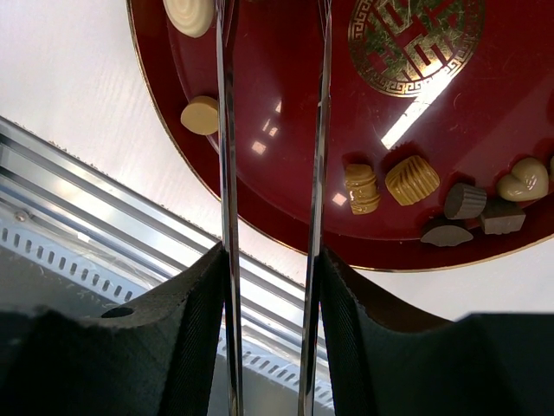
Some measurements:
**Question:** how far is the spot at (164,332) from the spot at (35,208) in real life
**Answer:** around 291 millimeters

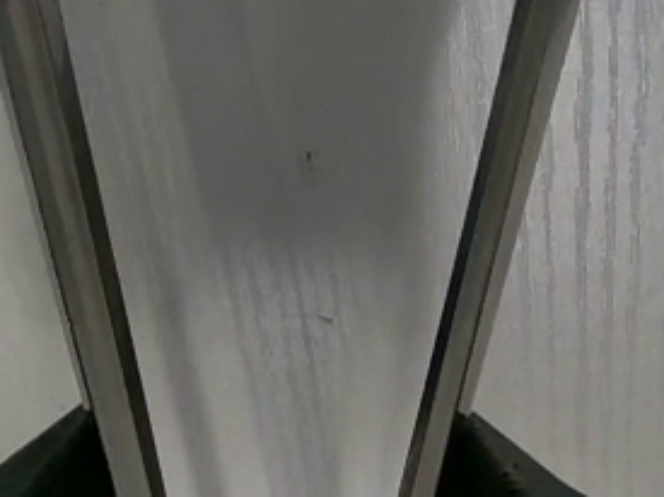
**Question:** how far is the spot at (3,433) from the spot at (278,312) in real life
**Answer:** around 59 millimeters

